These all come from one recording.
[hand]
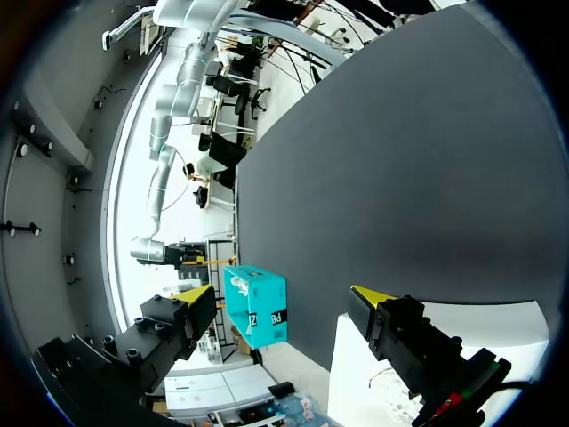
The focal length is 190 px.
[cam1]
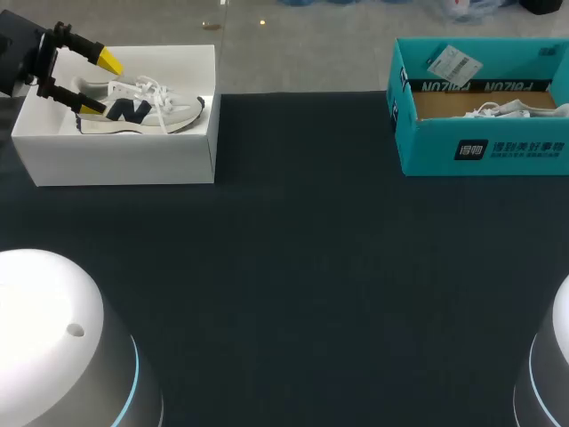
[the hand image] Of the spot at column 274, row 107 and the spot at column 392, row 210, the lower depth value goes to the spot at column 392, row 210.
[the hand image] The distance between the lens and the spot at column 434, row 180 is 257 mm.
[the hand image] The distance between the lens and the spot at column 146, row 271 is 2591 mm.
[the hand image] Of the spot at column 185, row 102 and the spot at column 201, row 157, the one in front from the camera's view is the spot at column 185, row 102.
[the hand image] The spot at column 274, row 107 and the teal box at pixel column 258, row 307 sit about 2760 mm from each other.
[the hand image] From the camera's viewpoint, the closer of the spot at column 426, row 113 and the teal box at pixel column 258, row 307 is the spot at column 426, row 113.
